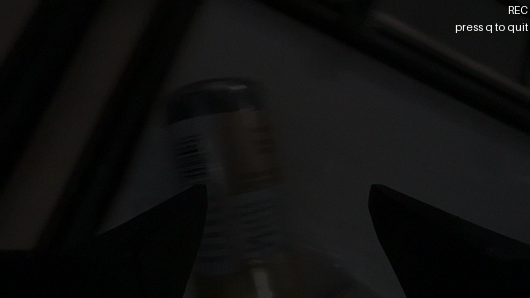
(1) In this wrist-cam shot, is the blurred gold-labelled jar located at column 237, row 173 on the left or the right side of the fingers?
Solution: Left
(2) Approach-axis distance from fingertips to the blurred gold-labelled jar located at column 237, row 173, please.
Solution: 1.4 cm
